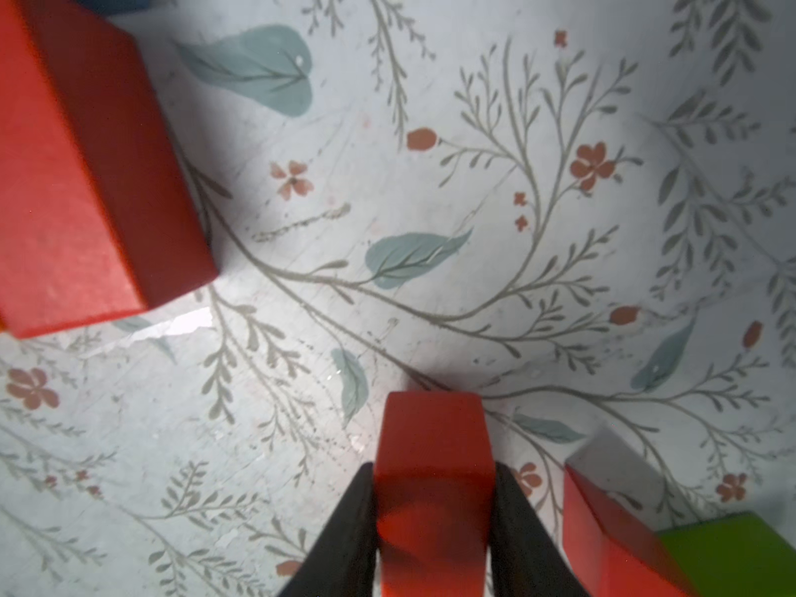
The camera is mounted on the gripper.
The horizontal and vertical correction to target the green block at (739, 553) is five inches to the right and two inches down.
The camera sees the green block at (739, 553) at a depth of five inches.
